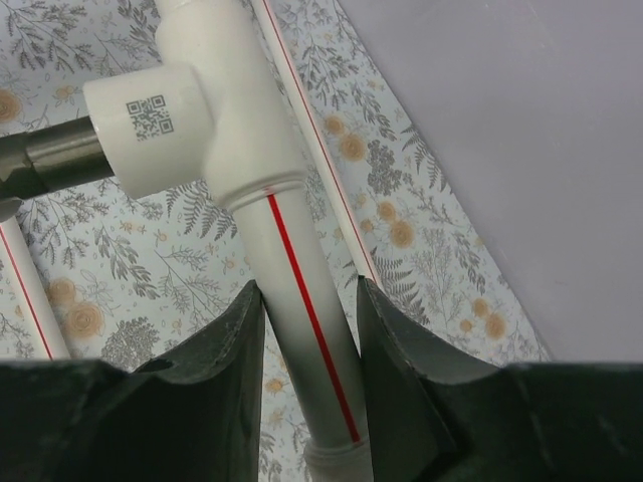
**Question:** From where this photo was taken, how far away is the spot at (x=408, y=309) (centimetres)? Just the number.
**Answer:** 57.4

**Question:** Depth estimate for the spot at (x=36, y=393), please. Answer in centimetres. Just the number.
**Answer:** 3.3

**Question:** How far is the spot at (x=120, y=288) from where the picture was taken (centimetres)? Just the number.
**Answer:** 45.9

**Question:** Going by depth from the camera, is the spot at (x=472, y=329) the nearer one relative to the spot at (x=594, y=108)? Reply YES or NO.
**Answer:** NO

**Question:** What's the z-distance of the spot at (x=166, y=292) from the camera (centimetres)? Just the number.
**Answer:** 47.4

**Question:** Report the depth value at the spot at (x=84, y=209). Answer in centimetres. Just the number.
**Answer:** 45.8

